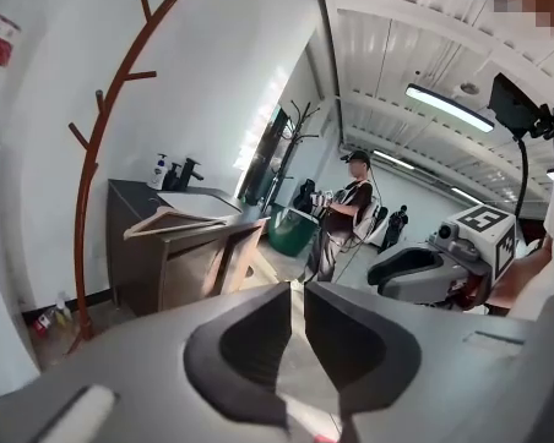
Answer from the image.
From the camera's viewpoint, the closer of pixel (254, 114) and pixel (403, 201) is pixel (254, 114).
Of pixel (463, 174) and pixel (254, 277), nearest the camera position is pixel (254, 277).
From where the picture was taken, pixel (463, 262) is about 15 centimetres away.
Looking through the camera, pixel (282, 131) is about 231 centimetres away.
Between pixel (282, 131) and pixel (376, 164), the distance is 307 centimetres.
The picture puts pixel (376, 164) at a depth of 413 centimetres.
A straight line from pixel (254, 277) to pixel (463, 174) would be 518 centimetres long.
